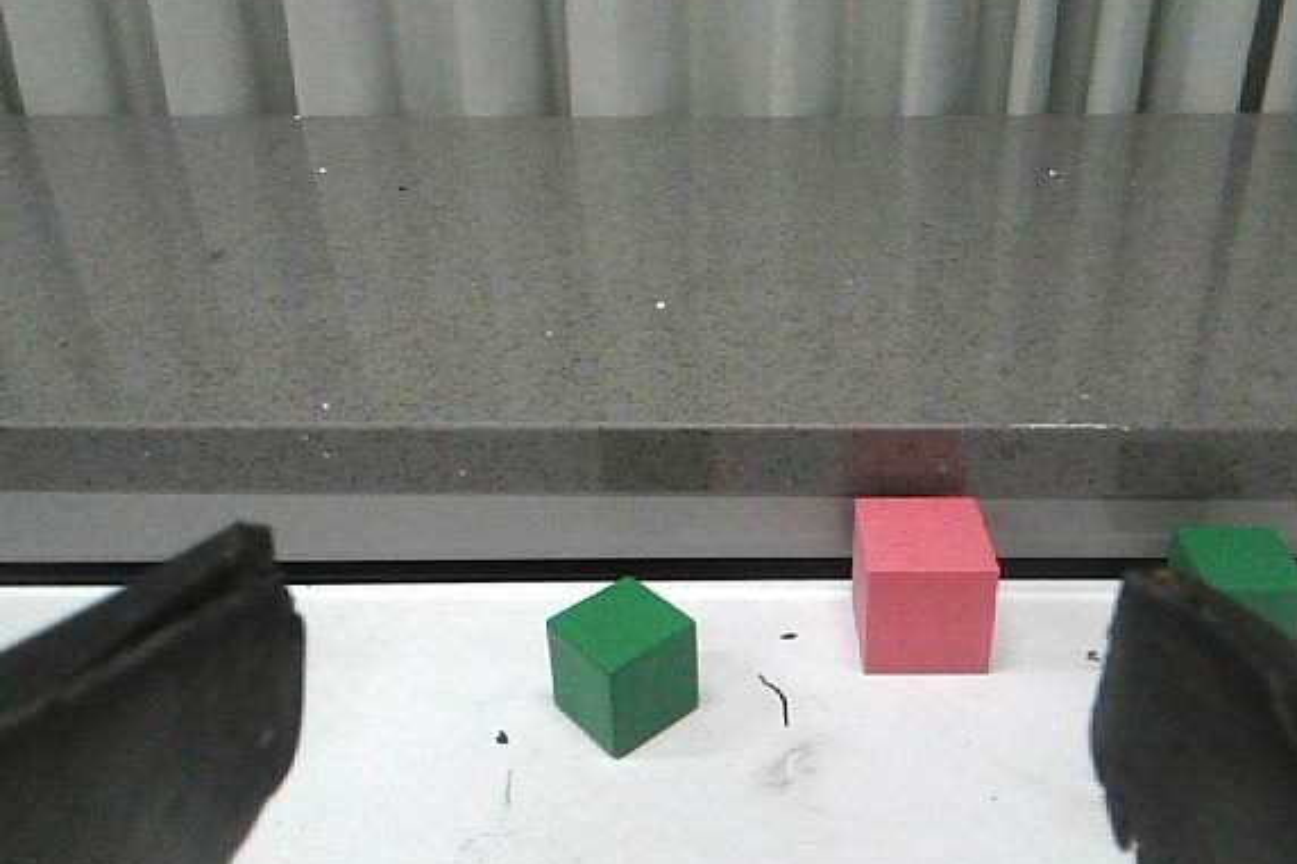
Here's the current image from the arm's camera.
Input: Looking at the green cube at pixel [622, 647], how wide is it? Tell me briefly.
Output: In reality, the green cube at pixel [622, 647] is 0.07 meters wide.
